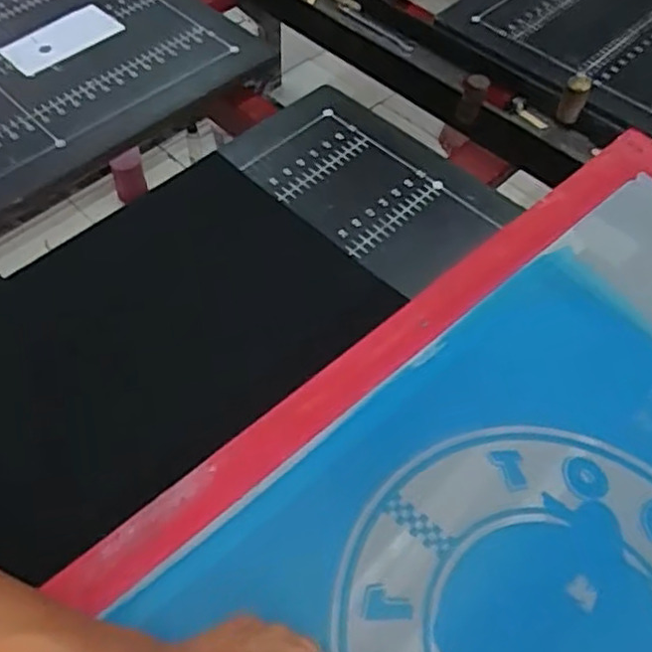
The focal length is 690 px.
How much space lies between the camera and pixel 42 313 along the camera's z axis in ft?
2.104

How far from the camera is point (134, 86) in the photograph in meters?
0.815

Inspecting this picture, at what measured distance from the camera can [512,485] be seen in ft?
1.595

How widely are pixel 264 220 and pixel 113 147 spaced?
20.7 cm

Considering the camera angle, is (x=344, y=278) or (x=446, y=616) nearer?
(x=446, y=616)

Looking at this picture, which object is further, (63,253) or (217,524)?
(63,253)

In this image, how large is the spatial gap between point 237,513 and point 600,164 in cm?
44.6

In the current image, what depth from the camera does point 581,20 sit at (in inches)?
36.56

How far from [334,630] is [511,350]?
23.8 cm

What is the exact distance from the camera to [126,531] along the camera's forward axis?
47.6 cm

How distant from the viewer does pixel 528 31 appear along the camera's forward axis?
90.0 centimetres

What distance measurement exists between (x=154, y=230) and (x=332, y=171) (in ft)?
0.653

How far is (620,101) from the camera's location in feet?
2.660

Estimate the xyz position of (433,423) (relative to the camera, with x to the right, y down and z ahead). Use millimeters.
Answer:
(78, 70, 511)

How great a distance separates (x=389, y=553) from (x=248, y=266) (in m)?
0.319

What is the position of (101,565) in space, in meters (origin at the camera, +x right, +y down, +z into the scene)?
(-0.149, 0.157, 0.462)

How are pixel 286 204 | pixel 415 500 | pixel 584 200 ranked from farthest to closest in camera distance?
pixel 286 204, pixel 584 200, pixel 415 500

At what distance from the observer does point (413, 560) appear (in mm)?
464

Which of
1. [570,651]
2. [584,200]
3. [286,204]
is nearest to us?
[570,651]

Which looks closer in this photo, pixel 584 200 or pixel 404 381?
pixel 404 381

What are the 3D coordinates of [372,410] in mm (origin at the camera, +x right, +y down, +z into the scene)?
(33, 61, 516)

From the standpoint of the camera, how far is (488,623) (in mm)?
446

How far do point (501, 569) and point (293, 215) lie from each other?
382 millimetres
